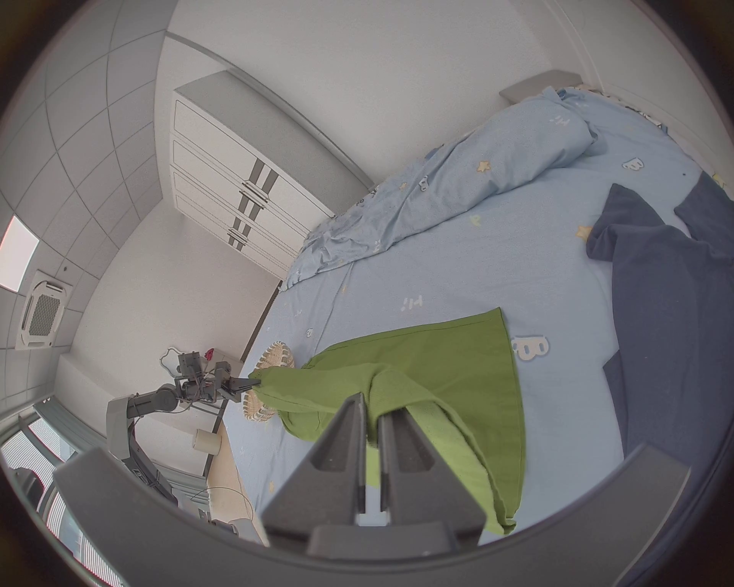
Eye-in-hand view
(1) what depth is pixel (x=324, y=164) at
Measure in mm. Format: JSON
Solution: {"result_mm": 1306}
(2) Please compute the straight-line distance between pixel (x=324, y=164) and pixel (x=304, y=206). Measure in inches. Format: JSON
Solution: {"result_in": 14.3}
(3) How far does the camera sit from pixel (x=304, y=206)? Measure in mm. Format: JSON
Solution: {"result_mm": 1309}
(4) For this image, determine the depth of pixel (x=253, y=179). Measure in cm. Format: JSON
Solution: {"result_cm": 117.8}
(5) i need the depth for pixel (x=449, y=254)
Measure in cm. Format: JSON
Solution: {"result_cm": 39.2}
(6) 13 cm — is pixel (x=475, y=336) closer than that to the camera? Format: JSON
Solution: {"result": false}
